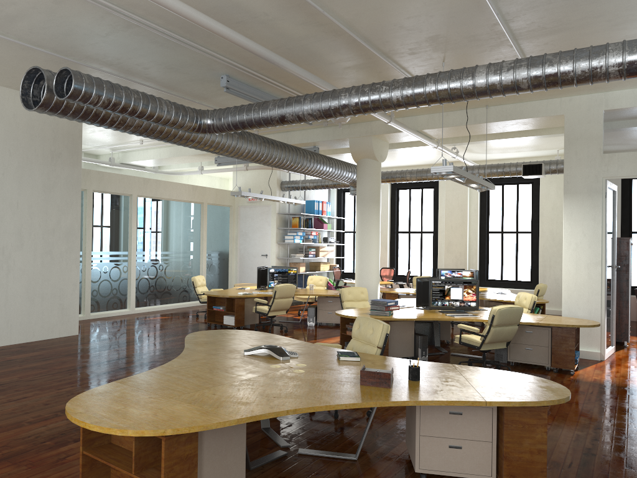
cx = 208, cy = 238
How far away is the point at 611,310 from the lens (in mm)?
9732

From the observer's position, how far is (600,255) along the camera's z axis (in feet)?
30.0

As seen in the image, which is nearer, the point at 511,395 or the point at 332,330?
the point at 511,395

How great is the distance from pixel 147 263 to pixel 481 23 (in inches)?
392

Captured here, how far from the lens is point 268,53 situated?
6481mm

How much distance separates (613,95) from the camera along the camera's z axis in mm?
9064

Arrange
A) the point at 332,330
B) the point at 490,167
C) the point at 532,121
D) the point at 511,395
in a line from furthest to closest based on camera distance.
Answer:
the point at 490,167, the point at 332,330, the point at 532,121, the point at 511,395

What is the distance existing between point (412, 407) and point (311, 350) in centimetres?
131

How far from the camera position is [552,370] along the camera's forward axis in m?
8.33

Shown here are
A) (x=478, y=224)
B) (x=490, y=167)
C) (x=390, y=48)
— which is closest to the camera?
(x=390, y=48)

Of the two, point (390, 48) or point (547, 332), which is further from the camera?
point (547, 332)

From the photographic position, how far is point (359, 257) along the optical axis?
1198 centimetres

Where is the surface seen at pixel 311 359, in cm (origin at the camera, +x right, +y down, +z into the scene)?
(98, 114, 521)

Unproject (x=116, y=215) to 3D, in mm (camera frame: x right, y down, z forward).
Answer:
(-2275, -594, 13691)

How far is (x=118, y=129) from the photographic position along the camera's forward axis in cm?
744

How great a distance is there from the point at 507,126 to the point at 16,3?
8.92 meters

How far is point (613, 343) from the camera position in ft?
32.5

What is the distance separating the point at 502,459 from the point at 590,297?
6680 mm

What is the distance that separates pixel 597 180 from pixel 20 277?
995 centimetres

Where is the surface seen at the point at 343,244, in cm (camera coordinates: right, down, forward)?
(464, 18, 1891)

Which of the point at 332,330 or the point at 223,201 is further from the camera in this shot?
the point at 223,201

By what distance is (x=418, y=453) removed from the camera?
427 centimetres

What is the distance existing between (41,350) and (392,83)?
21.9 ft
